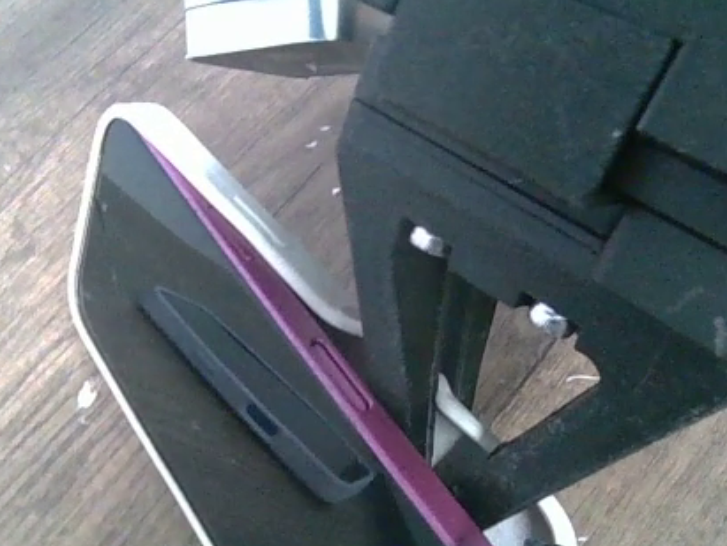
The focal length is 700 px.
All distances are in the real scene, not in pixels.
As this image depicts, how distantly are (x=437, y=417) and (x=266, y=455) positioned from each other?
39 mm

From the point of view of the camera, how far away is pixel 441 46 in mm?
67

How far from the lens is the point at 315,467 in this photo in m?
0.129

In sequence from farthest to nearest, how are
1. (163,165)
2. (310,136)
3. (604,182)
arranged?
(310,136) → (163,165) → (604,182)

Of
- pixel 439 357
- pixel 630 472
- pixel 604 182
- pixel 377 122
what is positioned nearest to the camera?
pixel 604 182

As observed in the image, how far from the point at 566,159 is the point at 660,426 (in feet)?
0.135

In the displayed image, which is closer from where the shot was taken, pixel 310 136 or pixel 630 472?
pixel 630 472

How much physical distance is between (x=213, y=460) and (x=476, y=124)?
0.119 m

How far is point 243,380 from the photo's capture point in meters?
0.144

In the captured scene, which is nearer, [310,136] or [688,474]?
[688,474]

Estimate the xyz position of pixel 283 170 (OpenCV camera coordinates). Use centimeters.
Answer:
(-2.9, -3.7, 25.6)

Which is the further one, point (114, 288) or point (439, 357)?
point (114, 288)

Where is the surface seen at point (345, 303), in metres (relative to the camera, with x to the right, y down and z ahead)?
(-0.004, 0.006, 0.137)

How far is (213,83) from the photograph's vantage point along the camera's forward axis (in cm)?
28.8

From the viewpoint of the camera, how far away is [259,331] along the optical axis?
13.7 centimetres

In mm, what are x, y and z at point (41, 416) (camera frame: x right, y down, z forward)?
(-105, 46, 220)

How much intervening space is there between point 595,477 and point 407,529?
0.087m

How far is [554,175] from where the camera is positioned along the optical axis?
2.47 inches

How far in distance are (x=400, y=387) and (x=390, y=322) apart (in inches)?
0.51

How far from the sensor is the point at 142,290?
6.80 inches

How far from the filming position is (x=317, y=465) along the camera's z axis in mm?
128

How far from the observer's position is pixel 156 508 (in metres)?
0.196

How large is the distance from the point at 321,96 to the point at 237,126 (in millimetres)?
34
